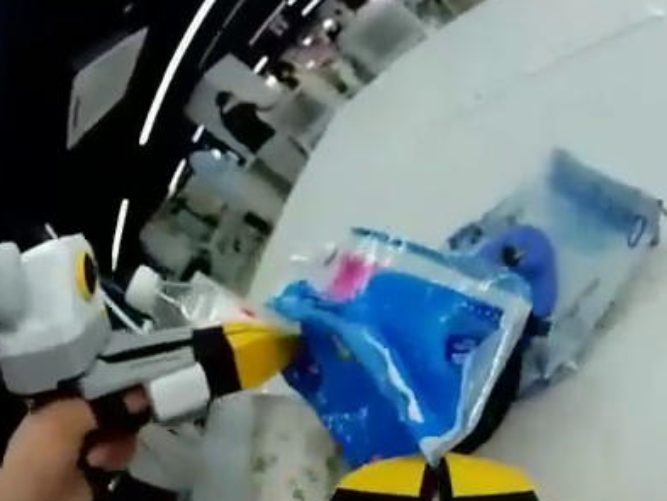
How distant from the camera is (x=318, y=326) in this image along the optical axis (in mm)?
174

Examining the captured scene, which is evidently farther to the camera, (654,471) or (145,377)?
(145,377)

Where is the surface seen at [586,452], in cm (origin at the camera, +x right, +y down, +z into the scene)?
(9.7, 8.2, 10.0)

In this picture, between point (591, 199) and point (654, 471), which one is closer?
point (654, 471)

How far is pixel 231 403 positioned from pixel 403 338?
0.410m

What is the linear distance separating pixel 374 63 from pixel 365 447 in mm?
2606

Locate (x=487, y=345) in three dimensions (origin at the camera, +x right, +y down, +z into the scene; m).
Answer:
(0.051, 0.032, 0.108)

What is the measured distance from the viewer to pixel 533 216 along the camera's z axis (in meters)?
0.186

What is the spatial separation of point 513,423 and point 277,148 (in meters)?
3.389

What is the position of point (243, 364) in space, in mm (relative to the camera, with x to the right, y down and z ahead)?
(-48, 56, 175)

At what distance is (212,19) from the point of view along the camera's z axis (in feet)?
12.163

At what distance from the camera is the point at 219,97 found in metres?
3.068

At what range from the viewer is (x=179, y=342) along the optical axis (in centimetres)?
19.6

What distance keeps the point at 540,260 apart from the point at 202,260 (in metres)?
4.844

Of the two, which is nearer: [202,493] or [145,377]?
[145,377]

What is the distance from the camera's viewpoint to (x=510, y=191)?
23.2 centimetres

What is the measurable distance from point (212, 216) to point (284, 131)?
215.5cm

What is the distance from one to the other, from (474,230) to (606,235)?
0.098m

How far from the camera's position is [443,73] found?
1.692ft

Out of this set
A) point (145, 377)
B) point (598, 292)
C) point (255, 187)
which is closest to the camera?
point (598, 292)

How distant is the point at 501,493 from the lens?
0.068 metres

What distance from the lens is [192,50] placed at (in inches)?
157.39

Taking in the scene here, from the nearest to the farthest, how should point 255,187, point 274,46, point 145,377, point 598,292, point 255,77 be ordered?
point 598,292 → point 145,377 → point 274,46 → point 255,187 → point 255,77
